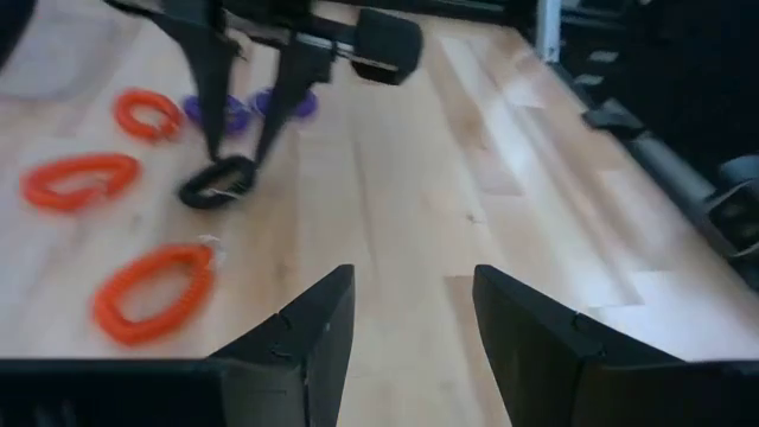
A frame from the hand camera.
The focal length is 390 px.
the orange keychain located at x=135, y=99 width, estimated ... 5.2cm
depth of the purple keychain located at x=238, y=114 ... 31.3cm
